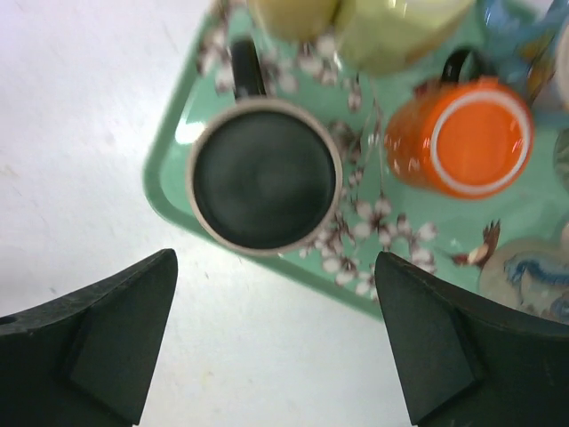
<question>If x-coordinates increased from the right edge toward the left edge, would the orange mug at (461, 132) have a lower x-coordinate than the black mug at (266, 181)?</question>
<answer>yes</answer>
<question>Which object has less sideways clearance from the picture's left border, the black mug at (266, 181) or the orange mug at (461, 132)?</question>
<answer>the black mug</answer>
<question>If a hook dragged the green flowered tray at (169, 169) horizontally until it lined up with the picture's centre, would it move right or left?</question>
<answer>right</answer>
